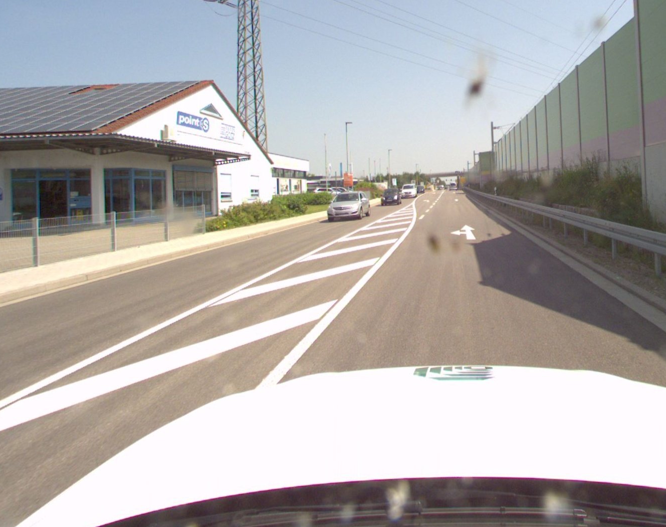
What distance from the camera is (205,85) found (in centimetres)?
3220

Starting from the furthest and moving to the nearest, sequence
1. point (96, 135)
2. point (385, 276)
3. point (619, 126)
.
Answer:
point (96, 135), point (619, 126), point (385, 276)

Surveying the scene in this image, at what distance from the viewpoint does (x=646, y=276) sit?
6.78 metres

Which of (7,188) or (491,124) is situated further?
(491,124)

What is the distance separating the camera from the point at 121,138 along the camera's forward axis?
21086mm

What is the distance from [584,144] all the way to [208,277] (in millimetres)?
17090

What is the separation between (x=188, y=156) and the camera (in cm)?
2857

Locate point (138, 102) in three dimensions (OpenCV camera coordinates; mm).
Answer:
(-10235, -8796, 28626)

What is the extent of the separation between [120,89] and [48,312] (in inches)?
1091

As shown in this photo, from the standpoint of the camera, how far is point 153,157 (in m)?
27.6

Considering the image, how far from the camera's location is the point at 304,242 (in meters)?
15.4

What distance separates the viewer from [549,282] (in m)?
7.16

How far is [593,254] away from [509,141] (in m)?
39.3

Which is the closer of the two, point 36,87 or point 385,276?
point 385,276

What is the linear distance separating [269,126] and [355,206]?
27.3 metres

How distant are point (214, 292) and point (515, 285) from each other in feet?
15.3

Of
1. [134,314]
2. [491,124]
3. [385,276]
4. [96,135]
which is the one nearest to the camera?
[134,314]

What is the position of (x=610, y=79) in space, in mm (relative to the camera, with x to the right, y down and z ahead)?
(10109, -6525, 15375)

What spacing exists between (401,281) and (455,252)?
326 centimetres

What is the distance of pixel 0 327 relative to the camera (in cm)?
767

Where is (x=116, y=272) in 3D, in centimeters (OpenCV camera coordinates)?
(-456, 9, 1232)

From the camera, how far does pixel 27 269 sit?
12.6 metres

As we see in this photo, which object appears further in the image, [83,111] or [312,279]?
[83,111]
